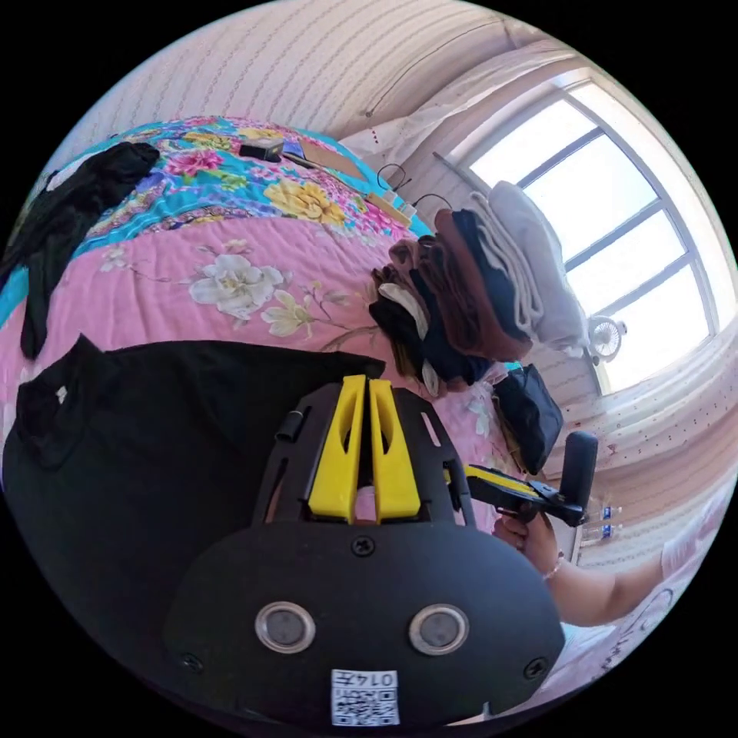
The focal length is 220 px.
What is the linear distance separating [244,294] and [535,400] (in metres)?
0.716

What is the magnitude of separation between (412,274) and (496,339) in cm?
21.1

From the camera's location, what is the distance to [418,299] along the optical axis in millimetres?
417

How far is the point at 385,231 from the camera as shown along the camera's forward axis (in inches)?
25.38

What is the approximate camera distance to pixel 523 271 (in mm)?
264

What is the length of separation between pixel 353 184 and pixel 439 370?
877 mm

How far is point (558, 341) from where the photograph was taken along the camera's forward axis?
25.4 centimetres

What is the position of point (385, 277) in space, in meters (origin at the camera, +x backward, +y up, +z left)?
(-0.459, 0.222, -0.028)

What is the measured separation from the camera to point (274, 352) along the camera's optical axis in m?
0.261

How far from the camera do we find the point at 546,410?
53.2 cm

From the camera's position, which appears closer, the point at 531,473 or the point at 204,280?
the point at 204,280

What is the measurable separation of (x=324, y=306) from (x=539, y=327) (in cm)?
34.7

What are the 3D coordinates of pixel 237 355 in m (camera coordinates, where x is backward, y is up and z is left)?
(-0.232, 0.025, 0.164)

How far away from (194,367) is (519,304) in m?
0.443

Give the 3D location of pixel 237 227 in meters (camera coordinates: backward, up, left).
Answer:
(-0.306, 0.282, 0.257)

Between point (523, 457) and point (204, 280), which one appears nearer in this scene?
point (204, 280)

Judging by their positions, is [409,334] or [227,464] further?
[409,334]

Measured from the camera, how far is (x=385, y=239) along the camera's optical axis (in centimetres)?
60.9

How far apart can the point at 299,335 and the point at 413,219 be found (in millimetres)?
863

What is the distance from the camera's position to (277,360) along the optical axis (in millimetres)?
259

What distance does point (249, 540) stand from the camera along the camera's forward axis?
1.73 inches

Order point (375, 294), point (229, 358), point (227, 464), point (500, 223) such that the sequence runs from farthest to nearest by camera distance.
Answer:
1. point (375, 294)
2. point (500, 223)
3. point (229, 358)
4. point (227, 464)

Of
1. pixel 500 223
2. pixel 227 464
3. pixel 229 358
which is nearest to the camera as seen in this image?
pixel 227 464
